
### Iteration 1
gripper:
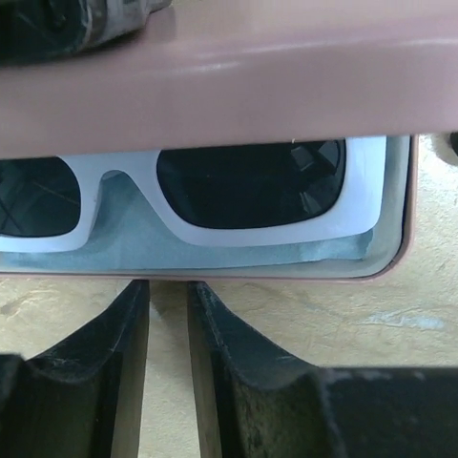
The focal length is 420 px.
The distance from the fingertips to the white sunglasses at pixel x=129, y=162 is 0.06 metres.

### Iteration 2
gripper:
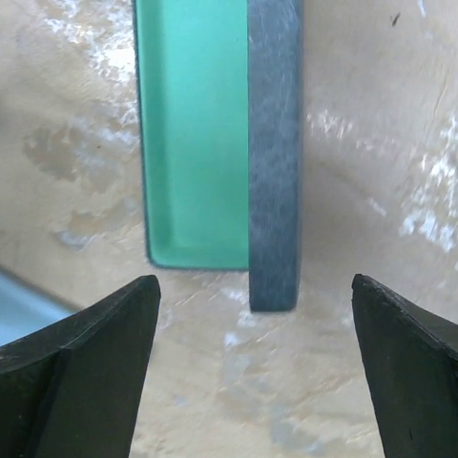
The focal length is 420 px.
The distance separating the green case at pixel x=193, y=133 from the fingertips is 0.11 metres.

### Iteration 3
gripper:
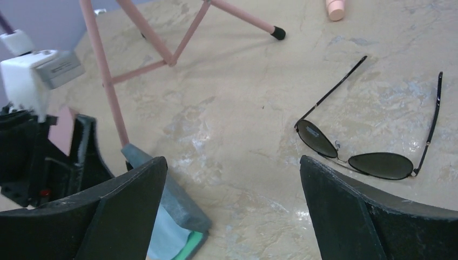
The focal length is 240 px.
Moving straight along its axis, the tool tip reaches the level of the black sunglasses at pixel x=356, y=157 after 0.10 metres.

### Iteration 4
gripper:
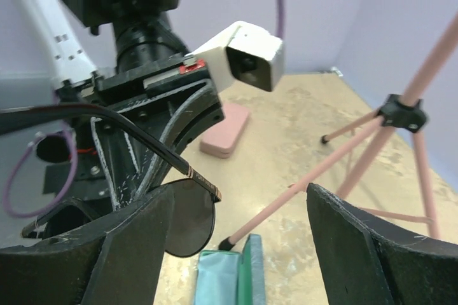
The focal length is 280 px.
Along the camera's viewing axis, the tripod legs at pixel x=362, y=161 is 0.42 metres out.
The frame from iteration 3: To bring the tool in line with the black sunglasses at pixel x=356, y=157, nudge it right.
